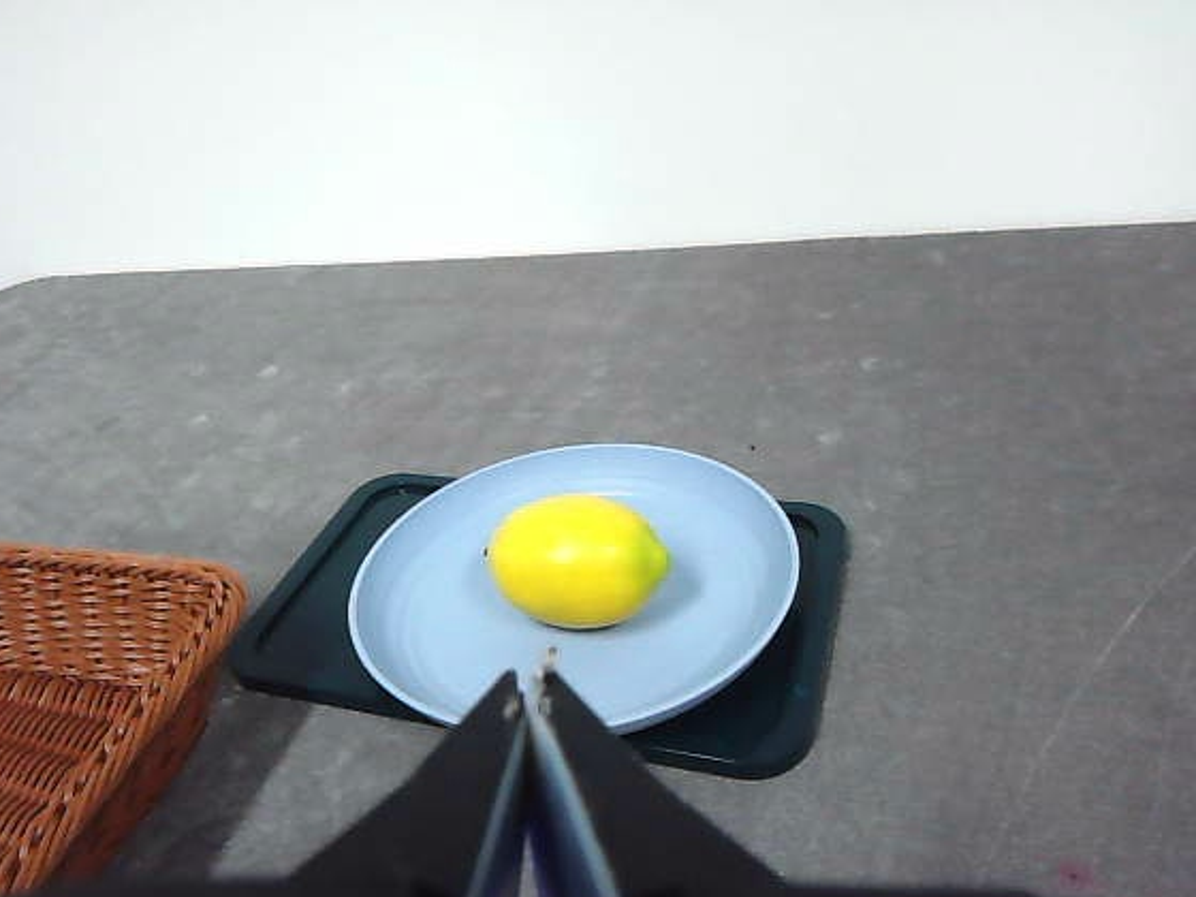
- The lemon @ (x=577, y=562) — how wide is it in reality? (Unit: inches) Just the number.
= 2.6
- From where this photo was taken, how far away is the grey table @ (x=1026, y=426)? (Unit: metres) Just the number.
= 0.497
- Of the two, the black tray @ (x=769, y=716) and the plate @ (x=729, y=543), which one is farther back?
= plate
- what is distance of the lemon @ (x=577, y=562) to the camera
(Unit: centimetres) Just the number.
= 38.4
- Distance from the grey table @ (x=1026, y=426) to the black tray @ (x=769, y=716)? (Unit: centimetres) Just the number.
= 24.1
